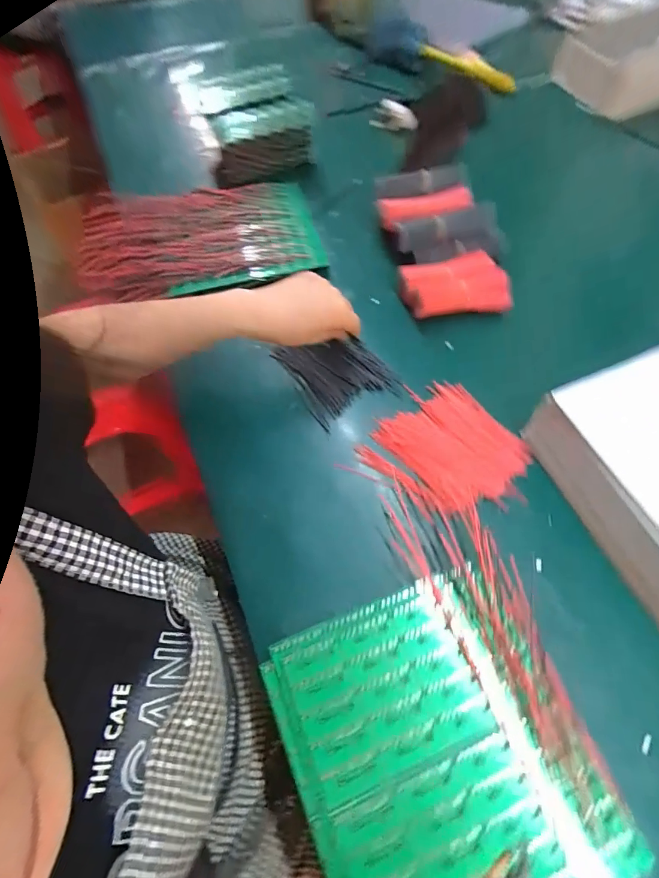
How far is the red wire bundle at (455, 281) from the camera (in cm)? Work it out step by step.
Endpoints: (398, 289), (509, 280)
Physical size ≈ 14.1 cm
Apparent size = sqrt((509 - 398)^2 + (289 - 280)^2) = 111 px
Focal length ≈ 440 px
Distance = focal length * physical size / apparent size = 440 * 14.1 / 111 = 55.9 cm
